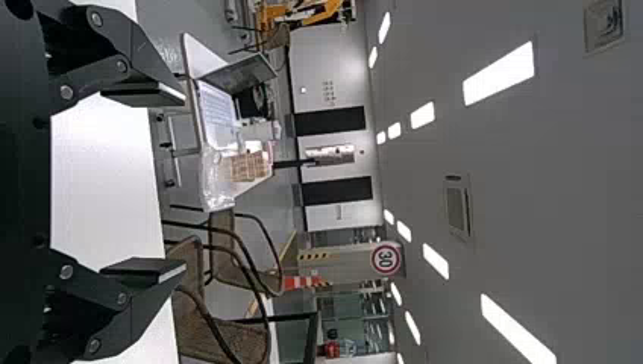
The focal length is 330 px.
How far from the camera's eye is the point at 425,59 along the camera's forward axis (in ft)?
16.614

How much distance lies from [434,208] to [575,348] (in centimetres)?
303.4

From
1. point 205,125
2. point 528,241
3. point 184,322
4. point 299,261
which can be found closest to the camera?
point 205,125

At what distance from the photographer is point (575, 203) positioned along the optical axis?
2196mm

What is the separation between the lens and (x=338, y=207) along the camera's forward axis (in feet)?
30.994

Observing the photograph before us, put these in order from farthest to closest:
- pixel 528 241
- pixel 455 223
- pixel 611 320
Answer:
pixel 455 223 > pixel 528 241 > pixel 611 320

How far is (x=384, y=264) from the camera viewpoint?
489.6 centimetres

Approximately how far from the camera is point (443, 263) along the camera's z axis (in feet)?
16.796

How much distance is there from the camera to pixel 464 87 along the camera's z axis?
3621mm

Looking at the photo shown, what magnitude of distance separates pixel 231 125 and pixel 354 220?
8.280m

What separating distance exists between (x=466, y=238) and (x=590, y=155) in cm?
226.5

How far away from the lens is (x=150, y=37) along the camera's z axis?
233.3 centimetres

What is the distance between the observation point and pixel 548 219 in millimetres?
2505

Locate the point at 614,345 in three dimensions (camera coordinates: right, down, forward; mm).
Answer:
(1768, 1011, 2011)

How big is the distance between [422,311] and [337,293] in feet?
14.991

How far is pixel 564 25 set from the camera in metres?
2.116

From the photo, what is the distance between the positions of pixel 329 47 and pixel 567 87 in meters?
7.440

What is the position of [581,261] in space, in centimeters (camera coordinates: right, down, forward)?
(172.2, 54.9, 220.4)

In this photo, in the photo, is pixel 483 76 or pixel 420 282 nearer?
pixel 483 76

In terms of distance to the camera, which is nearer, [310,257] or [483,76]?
[483,76]

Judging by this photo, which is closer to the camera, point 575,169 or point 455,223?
point 575,169

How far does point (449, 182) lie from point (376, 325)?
26.593ft

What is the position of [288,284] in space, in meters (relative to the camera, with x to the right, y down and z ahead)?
(-0.538, 1.484, 4.692)
